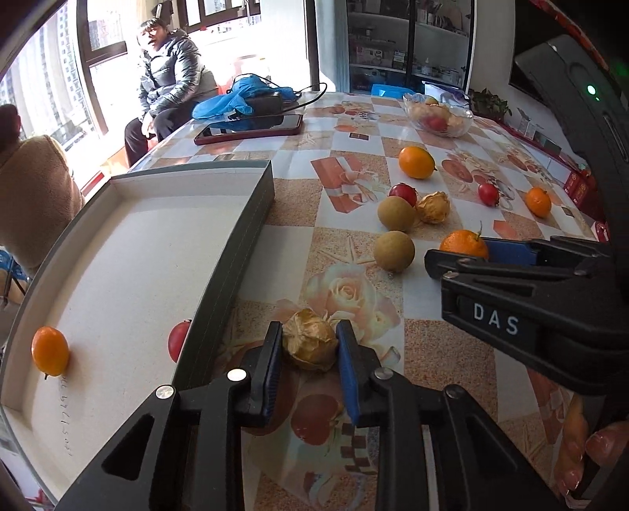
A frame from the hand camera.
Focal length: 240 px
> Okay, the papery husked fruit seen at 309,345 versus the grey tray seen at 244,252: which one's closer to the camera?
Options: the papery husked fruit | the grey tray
the papery husked fruit
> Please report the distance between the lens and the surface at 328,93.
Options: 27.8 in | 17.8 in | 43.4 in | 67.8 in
17.8 in
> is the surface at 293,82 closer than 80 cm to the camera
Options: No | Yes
No
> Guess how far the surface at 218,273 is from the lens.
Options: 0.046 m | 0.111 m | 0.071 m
0.111 m
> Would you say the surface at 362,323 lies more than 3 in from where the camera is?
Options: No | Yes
Yes
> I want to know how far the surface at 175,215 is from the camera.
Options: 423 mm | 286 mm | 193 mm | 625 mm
193 mm
